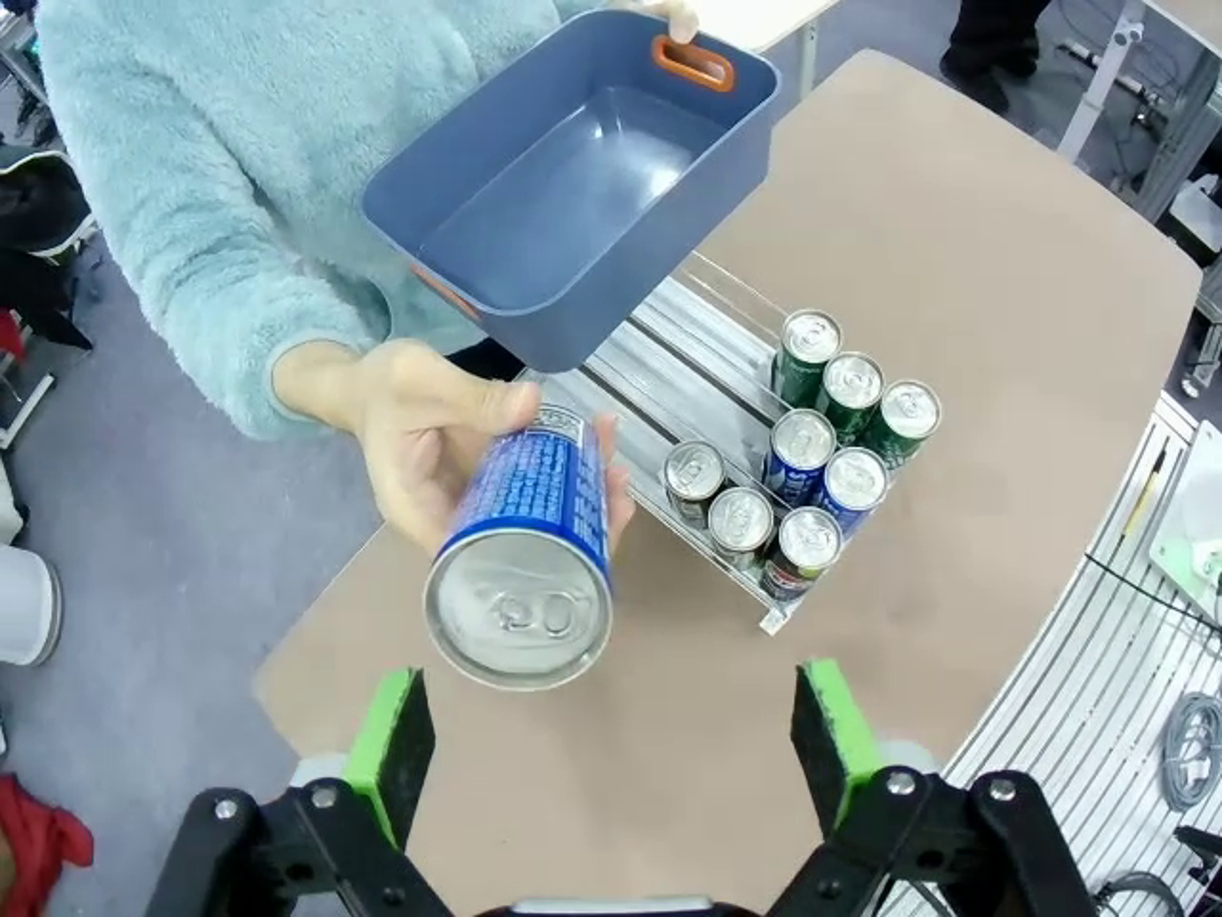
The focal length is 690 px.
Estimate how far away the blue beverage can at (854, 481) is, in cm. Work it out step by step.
Actual size ≈ 6.0 cm
Edge pixels: (828, 511), (878, 455)
Apparent size = √((878 - 828)² + (511 - 455)²) = 75 px
Distance from the camera = focal length × actual size / apparent size = 690 × 6.0 / 75 = 55.2 cm
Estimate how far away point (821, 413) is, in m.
0.587
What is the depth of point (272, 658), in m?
0.683
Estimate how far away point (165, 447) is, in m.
1.835
